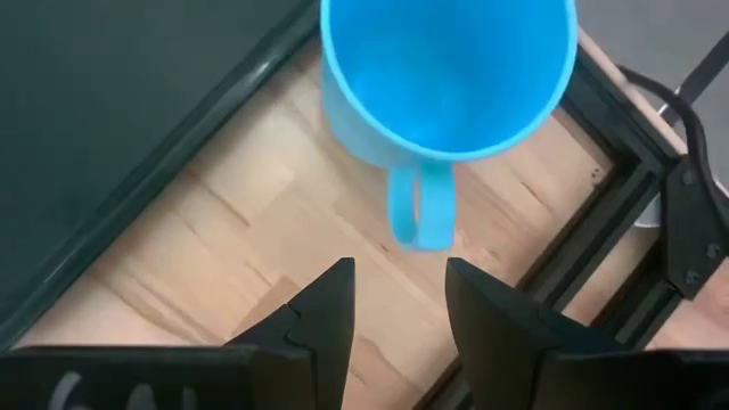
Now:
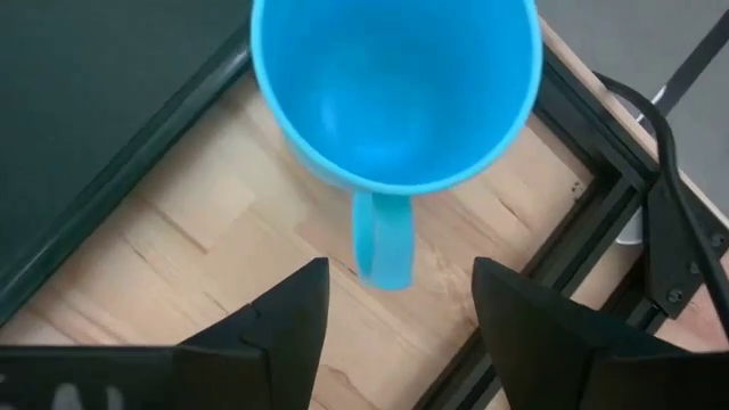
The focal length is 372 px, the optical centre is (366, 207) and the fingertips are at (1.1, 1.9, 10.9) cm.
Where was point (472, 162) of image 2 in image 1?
[506, 136]
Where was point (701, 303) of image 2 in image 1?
[716, 287]
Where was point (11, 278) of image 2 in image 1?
[74, 246]
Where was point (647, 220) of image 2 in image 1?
[665, 204]
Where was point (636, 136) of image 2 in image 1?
[656, 125]
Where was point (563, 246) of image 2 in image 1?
[583, 228]
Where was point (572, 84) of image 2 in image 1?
[597, 76]
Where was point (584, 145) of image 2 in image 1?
[606, 133]
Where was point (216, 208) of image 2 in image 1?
[260, 184]
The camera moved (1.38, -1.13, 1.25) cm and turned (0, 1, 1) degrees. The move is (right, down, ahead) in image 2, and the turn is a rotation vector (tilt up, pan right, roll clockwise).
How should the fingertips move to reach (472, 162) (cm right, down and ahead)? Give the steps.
Same point in image 1: (506, 136)
Lens distortion: small
Without the rotation = (506, 136) rotated by (0, -1, -1) degrees = (497, 134)
Disparity in y = 134 − 162 = -28 px
Pixels from centre = 134 − 207 = -73 px
Depth = (focal length × move down − pixels from centre × move ahead) ÷ disparity = (372 × (-1.13) − (-73) × 1.25) ÷ (-28) = (-420.36 − (-91.25)) ÷ (-28) = -329.11 ÷ (-28) = 11.8 cm
Right of the camera = (x − centre x) × depth ÷ focal length = (472 − 366) × 11.8 ÷ 372 = 3.4 cm
Down from the camera = (y − centre y) × depth ÷ focal length = (162 − 207) × 11.8 ÷ 372 = -1.4 cm
Offset = (right, down, depth) − fingertips = (3.4, -1.4, 11.8) − (1.1, 1.9, 10.9) = (2.3, -3.3, 0.9) cm
Between the fingers? no
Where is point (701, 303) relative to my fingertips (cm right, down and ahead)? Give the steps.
Same point in image 1: (716, 287)
Lens distortion: small
Without the rotation = (716, 287) rotated by (0, -1, -1) degrees = (705, 280)
Disparity in y = 280 − 303 = -23 px
Pixels from centre = 280 − 207 = 73 px
Depth = (focal length × move down − pixels from centre × move ahead) ÷ disparity = (372 × (-1.13) − 73 × 1.25) ÷ (-23) = (-420.36 − 91.25) ÷ (-23) = -511.61 ÷ (-23) = 22.2 cm
Right of the camera ≈ 20.3 cm
Down from the camera ≈ 5.8 cm
Offset = (right, down, depth) − fingertips = (20.3, 5.8, 22.2) − (1.1, 1.9, 10.9) = (19.2, 3.9, 11.3) cm
Between the fingers? no
